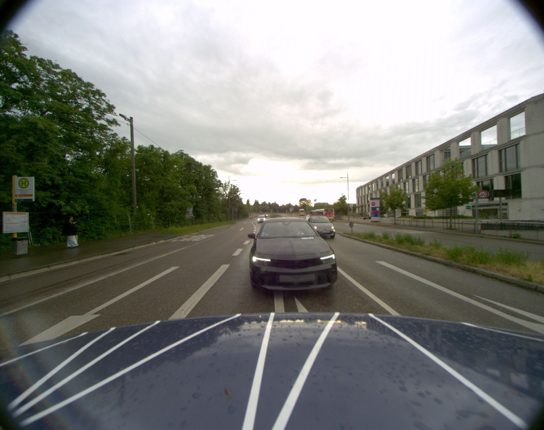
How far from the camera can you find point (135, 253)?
33.0 ft

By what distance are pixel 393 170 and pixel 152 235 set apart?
65738mm

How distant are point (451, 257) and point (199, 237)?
16.2 m

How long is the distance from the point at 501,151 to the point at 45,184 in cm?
4925

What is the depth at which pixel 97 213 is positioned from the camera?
46.0 ft

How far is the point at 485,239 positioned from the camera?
507 inches

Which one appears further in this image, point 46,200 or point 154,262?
point 46,200

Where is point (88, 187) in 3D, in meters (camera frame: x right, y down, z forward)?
(-12.16, -1.95, 12.60)

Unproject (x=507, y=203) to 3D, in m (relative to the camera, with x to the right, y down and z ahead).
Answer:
(32.47, -1.91, 26.42)

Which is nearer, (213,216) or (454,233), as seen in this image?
(454,233)

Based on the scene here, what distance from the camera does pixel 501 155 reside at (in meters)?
27.8

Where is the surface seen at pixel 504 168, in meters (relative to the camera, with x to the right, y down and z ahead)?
(32.83, -6.82, 27.11)

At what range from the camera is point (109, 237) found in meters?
14.7

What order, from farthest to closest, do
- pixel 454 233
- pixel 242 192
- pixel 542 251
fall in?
pixel 242 192 > pixel 454 233 > pixel 542 251

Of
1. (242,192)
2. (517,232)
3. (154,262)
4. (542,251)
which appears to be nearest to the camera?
(154,262)

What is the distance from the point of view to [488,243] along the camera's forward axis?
36.7 feet

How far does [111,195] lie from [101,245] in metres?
6.95

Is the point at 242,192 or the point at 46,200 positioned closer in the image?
the point at 46,200

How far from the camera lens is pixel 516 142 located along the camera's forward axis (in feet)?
83.1

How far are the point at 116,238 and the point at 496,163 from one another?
4800 centimetres

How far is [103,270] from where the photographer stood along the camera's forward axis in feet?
22.0

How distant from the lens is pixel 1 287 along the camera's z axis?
5.42 m

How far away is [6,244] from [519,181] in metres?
48.4
